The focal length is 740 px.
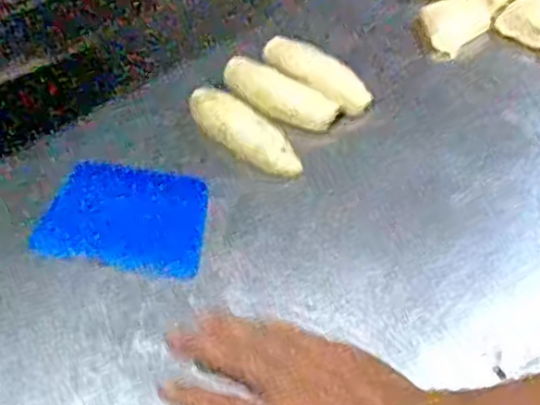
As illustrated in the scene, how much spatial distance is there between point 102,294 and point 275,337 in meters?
0.149

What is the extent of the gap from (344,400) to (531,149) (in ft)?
0.906

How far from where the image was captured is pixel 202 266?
540 millimetres

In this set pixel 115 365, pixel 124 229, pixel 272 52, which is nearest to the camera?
pixel 115 365

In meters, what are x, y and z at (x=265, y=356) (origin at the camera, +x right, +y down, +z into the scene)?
(-0.002, 0.092, 0.443)

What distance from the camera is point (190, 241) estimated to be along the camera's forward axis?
55.3cm

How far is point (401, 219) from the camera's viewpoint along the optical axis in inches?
21.84

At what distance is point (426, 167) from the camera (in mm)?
581

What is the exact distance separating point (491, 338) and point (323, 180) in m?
0.170

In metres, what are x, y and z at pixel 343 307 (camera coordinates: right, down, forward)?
(0.051, 0.073, 0.516)

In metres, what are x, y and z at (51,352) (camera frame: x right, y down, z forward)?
(-0.150, 0.103, 0.508)

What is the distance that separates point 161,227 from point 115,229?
35 mm

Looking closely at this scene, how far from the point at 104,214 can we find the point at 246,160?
11.7 centimetres

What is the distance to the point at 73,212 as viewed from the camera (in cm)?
57.5

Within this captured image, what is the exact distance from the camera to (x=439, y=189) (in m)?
0.569

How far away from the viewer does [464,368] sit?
0.487m

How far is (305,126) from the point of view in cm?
59.4

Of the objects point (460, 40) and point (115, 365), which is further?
point (460, 40)

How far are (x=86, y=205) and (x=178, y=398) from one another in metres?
0.203

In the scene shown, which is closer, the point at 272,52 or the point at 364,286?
the point at 364,286

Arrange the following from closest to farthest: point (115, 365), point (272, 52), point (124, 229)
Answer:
1. point (115, 365)
2. point (124, 229)
3. point (272, 52)

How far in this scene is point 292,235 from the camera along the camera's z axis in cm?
55.2

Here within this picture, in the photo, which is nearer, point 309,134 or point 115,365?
point 115,365
